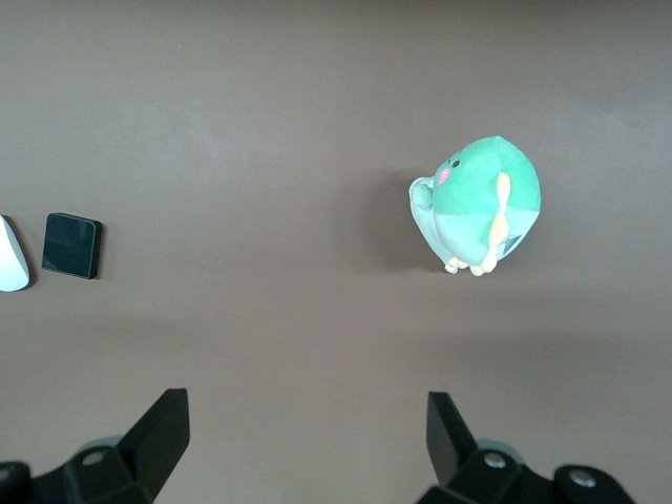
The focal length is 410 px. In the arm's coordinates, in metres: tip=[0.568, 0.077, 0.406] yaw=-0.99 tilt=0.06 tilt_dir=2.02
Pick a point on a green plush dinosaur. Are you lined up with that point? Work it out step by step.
Green plush dinosaur: at (475, 210)
Going straight down, the gripper lands at: (346, 264)
Error right in the picture ~ 0.130 m
Error up in the picture ~ 0.074 m
Picture right, in the arm's axes = (cos(yaw), sin(yaw)) = (cos(-0.99), sin(-0.99)) = (0.549, -0.836)
Picture up, in the arm's axes = (-sin(yaw), cos(yaw)) = (0.836, 0.549)
Move = error right * picture right + error up * picture up = 0.130 * (0.549, -0.836) + 0.074 * (0.836, 0.549) = (0.133, -0.068) m
Goal = tip + move = (0.568, 0.077) + (0.133, -0.068) = (0.701, 0.009) m
Distance to move = sqrt(0.133**2 + (-0.068)**2) = 0.149 m
Lined up (within 0.02 m)? 0.149 >= 0.02, so no
